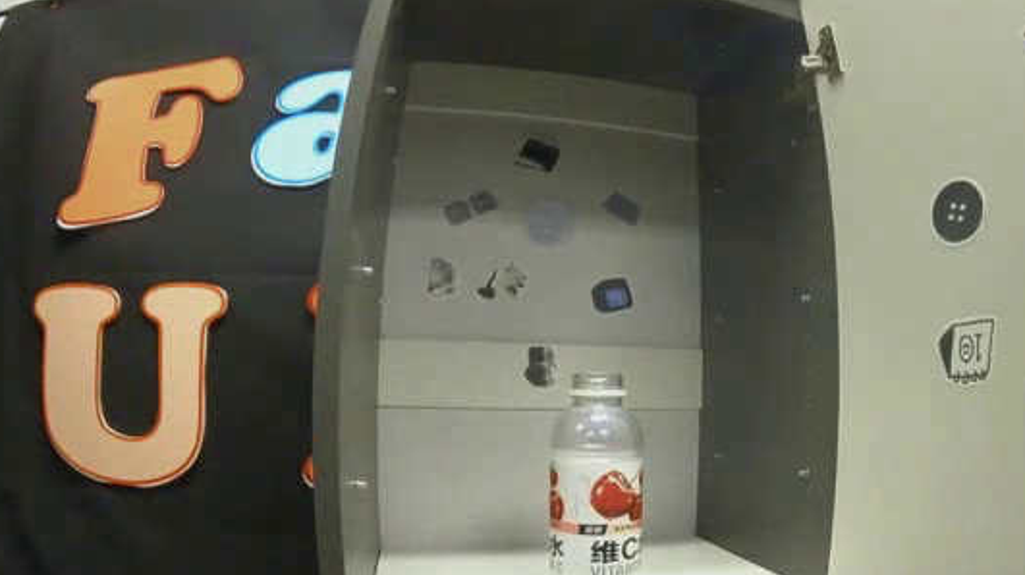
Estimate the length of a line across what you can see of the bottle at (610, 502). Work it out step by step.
Physical size ≈ 6.2 cm
Edges: (549, 502), (643, 502)
Size in the image = 643 − 549 = 94 px
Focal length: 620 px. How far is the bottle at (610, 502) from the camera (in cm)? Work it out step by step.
Distance from the camera = focal length × physical size / size in the image = 620 × 6.2 / 94 = 40.9 cm
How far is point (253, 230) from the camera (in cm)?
69.5
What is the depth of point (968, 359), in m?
0.301
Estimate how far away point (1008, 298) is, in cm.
27.0
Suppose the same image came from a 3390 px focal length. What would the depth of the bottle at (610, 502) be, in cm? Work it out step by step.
Distance from the camera = focal length × physical size / size in the image = 3390 × 6.2 / 94 = 223.6 cm
